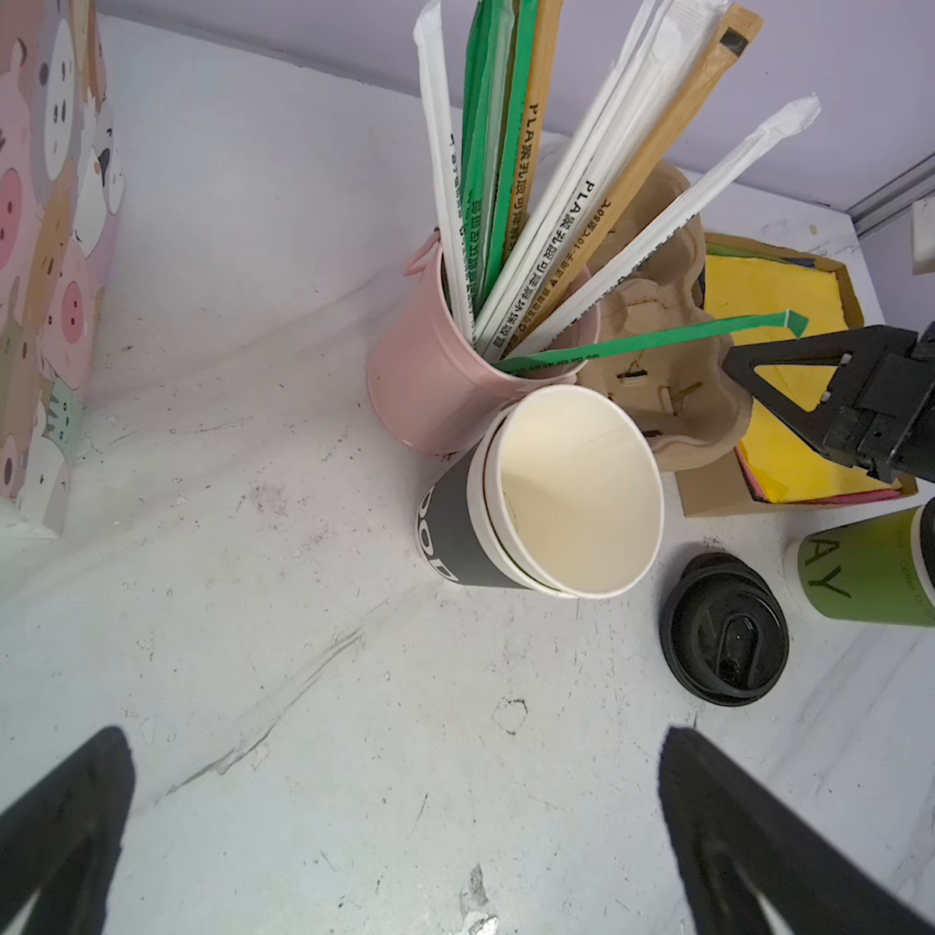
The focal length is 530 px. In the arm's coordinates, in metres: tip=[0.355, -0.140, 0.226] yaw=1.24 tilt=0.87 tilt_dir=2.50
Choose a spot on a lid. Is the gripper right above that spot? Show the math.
Lid: at (725, 640)
Spot straight below the gripper: (269, 697)
Gap right in the picture ≈ 0.301 m
Gap up in the picture ≈ 0.027 m
Picture right, in the arm's axes = (cos(yaw), sin(yaw)) = (cos(1.24), sin(1.24)) = (0.325, 0.946)
Picture up, in the arm's axes = (-sin(yaw), cos(yaw)) = (-0.946, 0.325)
Move = gap right × picture right + gap up × picture up = 0.301 × (0.325, 0.946) + 0.027 × (-0.946, 0.325) = (0.072, 0.294) m
Target = tip + move = (0.355, -0.140) + (0.072, 0.294) = (0.427, 0.154) m
Length of the move = √(0.072² + 0.294²) = 0.303 m
Lined up (within 0.02 m)? 0.303 ≥ 0.02, so no
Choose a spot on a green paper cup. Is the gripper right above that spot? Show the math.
Green paper cup: at (871, 569)
Spot straight below the gripper: (269, 697)
Gap right in the picture ≈ 0.409 m
Gap up in the picture ≈ 0.073 m
Picture right, in the arm's axes = (cos(yaw), sin(yaw)) = (cos(1.24), sin(1.24)) = (0.325, 0.946)
Picture up, in the arm's axes = (-sin(yaw), cos(yaw)) = (-0.946, 0.325)
Move = gap right × picture right + gap up × picture up = 0.409 × (0.325, 0.946) + 0.073 × (-0.946, 0.325) = (0.064, 0.411) m
Target = tip + move = (0.355, -0.140) + (0.064, 0.411) = (0.419, 0.271) m
Length of the move = √(0.064² + 0.411²) = 0.416 m
Lined up (within 0.02 m)? 0.416 ≥ 0.02, so no
